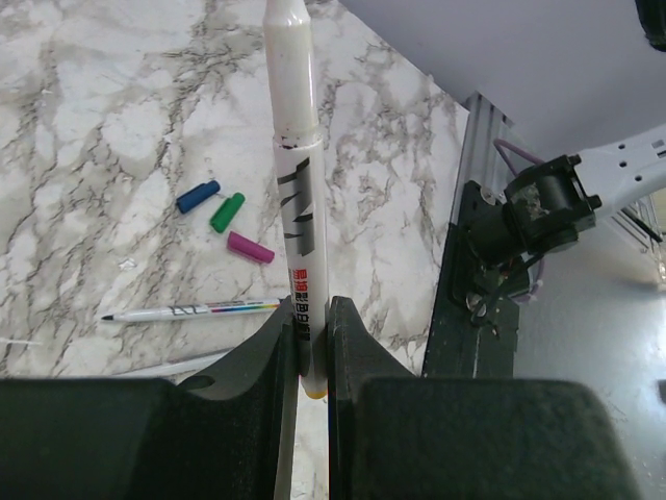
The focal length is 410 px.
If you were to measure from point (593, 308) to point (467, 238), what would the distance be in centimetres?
27.6

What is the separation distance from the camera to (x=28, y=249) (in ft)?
0.868

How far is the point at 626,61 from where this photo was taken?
1.886 feet

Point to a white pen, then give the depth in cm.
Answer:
[296, 188], 8.5 cm

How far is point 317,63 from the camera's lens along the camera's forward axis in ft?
1.636

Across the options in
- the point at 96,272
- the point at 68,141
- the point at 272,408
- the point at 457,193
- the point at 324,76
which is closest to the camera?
the point at 272,408

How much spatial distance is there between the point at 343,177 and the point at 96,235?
24.8 cm

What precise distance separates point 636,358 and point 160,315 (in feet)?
2.269

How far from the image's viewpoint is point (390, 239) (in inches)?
17.60

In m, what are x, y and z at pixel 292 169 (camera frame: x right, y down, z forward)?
(-0.009, -0.018, 0.083)

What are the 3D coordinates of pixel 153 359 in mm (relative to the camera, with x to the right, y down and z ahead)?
(-126, 72, 279)

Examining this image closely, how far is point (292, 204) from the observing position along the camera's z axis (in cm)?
8.8

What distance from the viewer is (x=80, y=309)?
0.877 feet

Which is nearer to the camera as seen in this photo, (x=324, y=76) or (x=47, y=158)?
(x=47, y=158)

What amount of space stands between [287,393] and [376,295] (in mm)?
313

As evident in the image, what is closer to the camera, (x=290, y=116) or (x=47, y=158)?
(x=290, y=116)

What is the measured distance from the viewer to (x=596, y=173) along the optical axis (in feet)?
1.258

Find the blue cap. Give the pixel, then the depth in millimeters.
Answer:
[198,194], 335 millimeters

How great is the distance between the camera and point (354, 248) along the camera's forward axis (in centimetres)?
41.4
